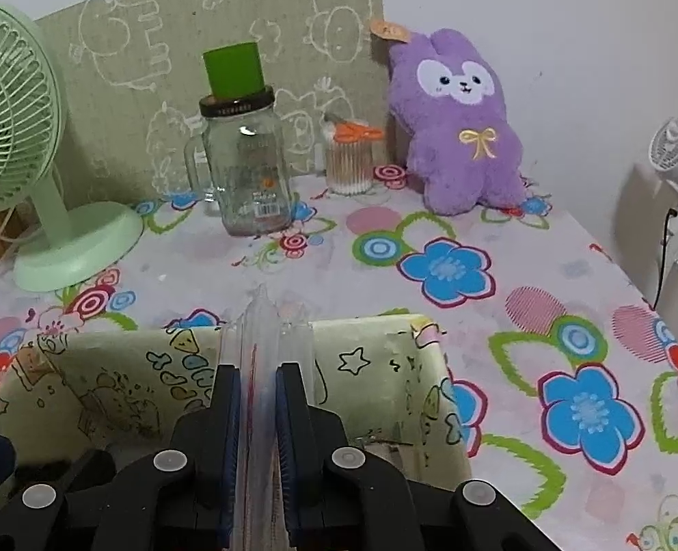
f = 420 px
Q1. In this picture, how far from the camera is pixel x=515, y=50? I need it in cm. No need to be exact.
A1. Somewhere near 47 cm.

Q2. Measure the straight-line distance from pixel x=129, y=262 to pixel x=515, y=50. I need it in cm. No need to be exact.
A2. Approximately 55 cm.

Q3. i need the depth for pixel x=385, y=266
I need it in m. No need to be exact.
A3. Its depth is about 0.36 m.

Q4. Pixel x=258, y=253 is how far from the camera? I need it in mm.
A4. Roughly 391 mm.

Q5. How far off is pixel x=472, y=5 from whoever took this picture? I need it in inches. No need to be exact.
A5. 17 in or so.

